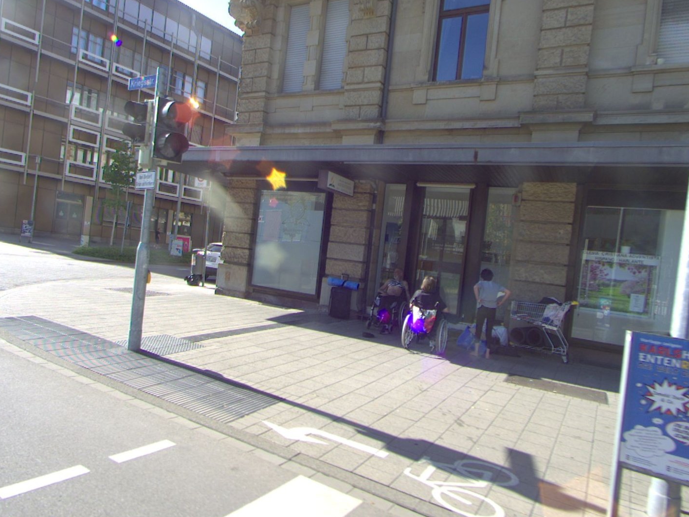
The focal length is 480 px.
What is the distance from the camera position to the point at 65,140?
113 feet

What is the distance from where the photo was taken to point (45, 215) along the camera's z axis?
1364 inches

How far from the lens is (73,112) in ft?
114

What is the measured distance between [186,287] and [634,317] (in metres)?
11.2

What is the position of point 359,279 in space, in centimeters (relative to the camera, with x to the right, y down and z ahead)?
(33, 45, 1088)

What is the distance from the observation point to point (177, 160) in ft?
20.0

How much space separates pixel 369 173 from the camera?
10173 mm

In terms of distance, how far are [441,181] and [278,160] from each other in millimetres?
3447

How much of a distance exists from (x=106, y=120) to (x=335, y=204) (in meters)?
32.7

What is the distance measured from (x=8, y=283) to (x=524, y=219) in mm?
11744

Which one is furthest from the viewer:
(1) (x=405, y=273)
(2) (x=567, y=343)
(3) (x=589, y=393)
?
(1) (x=405, y=273)

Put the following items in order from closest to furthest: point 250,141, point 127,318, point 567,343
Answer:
point 127,318
point 567,343
point 250,141

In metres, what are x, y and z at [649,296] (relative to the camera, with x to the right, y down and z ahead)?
(5.37, 0.65, 8.68)

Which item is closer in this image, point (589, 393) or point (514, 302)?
point (589, 393)

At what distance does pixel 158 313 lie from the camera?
8976 millimetres

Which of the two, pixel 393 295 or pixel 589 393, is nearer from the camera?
pixel 589 393

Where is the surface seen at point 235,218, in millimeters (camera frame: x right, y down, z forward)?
(-2881, -1017, 12558)

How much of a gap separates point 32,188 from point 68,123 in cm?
523

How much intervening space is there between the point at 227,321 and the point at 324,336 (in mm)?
1938

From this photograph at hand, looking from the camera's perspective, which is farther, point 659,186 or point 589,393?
point 659,186

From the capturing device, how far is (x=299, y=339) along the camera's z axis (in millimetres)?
7897

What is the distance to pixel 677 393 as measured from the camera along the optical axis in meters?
3.18

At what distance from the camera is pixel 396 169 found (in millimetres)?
9428
